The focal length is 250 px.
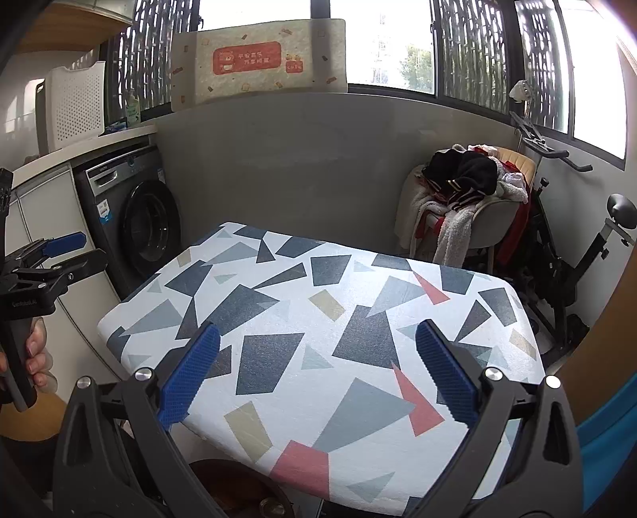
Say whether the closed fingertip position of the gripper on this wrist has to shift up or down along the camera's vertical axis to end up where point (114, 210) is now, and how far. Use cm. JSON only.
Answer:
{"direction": "up", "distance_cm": 21.3}

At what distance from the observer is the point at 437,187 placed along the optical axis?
1064 mm

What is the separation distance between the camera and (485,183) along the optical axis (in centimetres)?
77.8

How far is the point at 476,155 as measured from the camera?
0.882 metres

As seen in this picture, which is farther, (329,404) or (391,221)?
(391,221)

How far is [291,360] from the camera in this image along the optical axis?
0.386 meters

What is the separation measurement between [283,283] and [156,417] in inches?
20.44

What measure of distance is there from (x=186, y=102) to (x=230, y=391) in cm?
137.4

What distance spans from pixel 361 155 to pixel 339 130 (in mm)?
179

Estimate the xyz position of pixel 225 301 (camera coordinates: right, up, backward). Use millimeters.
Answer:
(-206, -102, -511)

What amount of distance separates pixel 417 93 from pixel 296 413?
161.2cm

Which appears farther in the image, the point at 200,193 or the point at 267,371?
the point at 200,193

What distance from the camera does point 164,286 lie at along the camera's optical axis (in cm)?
54.1

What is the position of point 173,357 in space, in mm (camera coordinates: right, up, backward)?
(-58, -41, -79)

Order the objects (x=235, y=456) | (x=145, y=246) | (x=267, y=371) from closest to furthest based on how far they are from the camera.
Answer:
(x=235, y=456)
(x=267, y=371)
(x=145, y=246)

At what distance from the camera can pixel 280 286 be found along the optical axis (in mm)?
559

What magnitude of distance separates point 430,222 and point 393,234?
0.414 m

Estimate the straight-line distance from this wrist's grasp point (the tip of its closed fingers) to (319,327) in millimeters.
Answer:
337

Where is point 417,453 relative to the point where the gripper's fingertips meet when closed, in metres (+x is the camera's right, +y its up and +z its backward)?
(0.132, -0.231, -0.101)

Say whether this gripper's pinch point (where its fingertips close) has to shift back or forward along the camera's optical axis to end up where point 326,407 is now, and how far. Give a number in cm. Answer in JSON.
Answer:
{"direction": "forward", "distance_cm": 18.2}

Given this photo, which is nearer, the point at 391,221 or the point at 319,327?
the point at 319,327

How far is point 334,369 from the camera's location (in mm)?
369

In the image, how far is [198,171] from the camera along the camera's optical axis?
1151 mm

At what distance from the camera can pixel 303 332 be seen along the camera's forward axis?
44.0 centimetres

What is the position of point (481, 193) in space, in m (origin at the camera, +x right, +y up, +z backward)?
(0.667, 0.252, -0.820)

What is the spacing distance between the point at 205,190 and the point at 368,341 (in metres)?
1.182

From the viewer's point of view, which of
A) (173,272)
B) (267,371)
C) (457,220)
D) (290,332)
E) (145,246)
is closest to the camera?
(267,371)
